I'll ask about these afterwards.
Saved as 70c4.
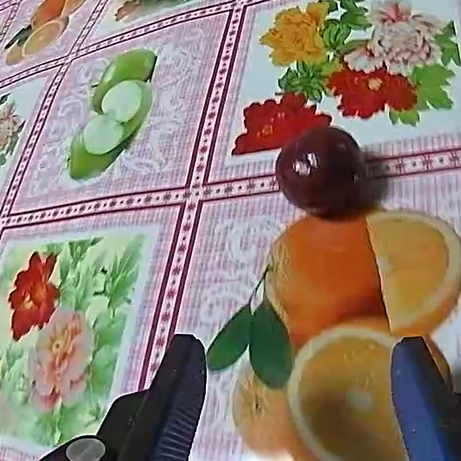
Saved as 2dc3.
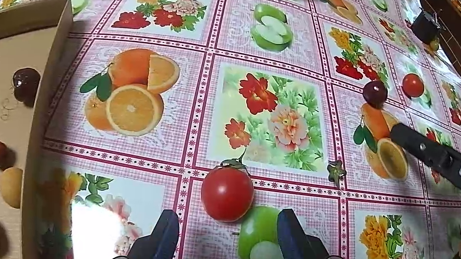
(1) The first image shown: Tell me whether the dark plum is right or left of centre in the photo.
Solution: right
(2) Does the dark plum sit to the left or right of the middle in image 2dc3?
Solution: left
